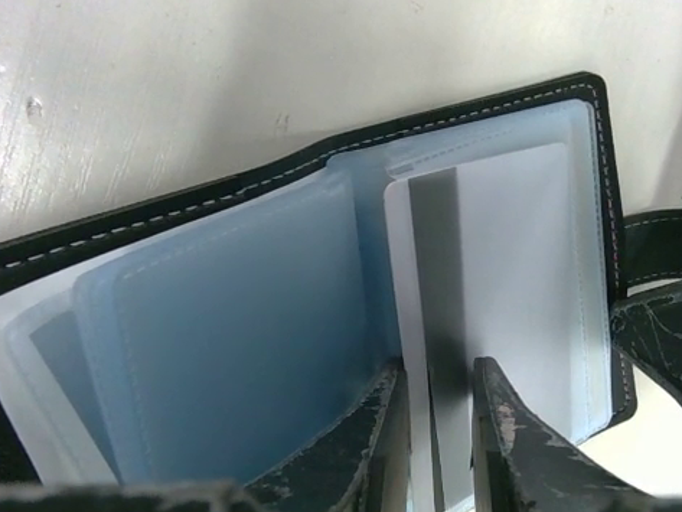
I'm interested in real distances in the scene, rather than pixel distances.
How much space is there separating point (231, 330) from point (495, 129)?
75 mm

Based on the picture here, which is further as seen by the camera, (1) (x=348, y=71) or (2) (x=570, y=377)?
(2) (x=570, y=377)

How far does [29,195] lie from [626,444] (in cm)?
17.4

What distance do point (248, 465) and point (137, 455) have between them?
0.82 inches

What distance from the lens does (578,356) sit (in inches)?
6.27

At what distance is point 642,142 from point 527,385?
75 millimetres

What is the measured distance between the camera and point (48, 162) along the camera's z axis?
0.12 meters

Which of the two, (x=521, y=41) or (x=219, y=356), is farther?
(x=521, y=41)

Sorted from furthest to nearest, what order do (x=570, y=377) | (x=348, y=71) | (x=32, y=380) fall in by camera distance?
(x=570, y=377) → (x=348, y=71) → (x=32, y=380)

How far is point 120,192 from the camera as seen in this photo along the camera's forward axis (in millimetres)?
127

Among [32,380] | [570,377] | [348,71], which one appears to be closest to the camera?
[32,380]

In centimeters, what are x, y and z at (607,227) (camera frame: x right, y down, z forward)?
(7.0, -0.8, 15.6)

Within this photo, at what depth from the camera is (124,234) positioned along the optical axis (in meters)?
0.12

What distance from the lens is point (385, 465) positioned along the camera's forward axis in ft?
0.29

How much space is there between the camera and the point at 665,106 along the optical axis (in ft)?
0.53

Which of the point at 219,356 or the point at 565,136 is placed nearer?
the point at 219,356

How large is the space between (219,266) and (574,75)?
9.8 centimetres

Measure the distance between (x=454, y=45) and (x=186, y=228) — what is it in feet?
0.23

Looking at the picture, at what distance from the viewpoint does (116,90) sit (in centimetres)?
12.3

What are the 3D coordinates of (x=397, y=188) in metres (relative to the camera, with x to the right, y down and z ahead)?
(0.012, -0.014, 0.129)

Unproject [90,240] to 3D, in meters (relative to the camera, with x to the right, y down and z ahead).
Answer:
(-0.044, -0.003, 0.121)

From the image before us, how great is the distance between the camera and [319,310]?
128 millimetres

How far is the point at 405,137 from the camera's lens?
139mm
